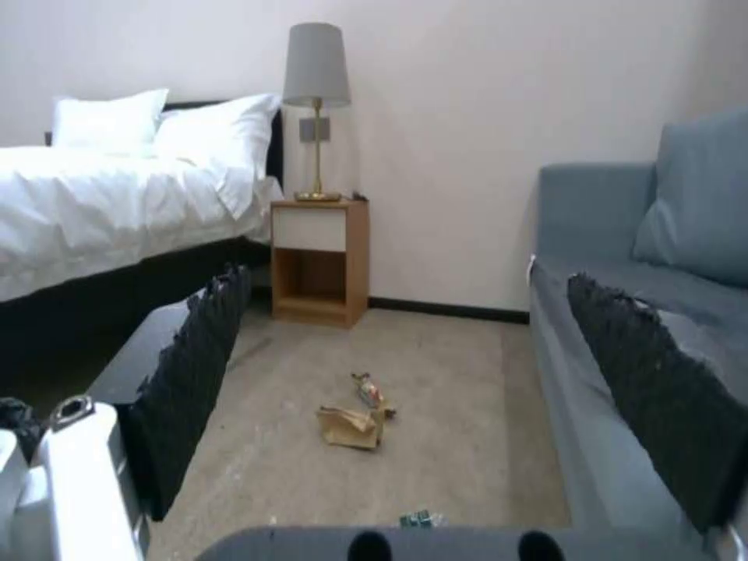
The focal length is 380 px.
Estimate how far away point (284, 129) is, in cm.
210.0
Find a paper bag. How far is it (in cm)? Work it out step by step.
Location: (347, 427)
Edge pixels: (320, 426), (382, 430)
Size in pixels = sqrt((382 - 320)**2 + (430 - 426)**2) = 62 px
True size ~ 17.2 cm
Distance from the camera = focal length * true size / size in pixels = 380 * 17.2 / 62 = 105.4 cm
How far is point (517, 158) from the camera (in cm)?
178.7
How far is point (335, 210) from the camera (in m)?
1.719
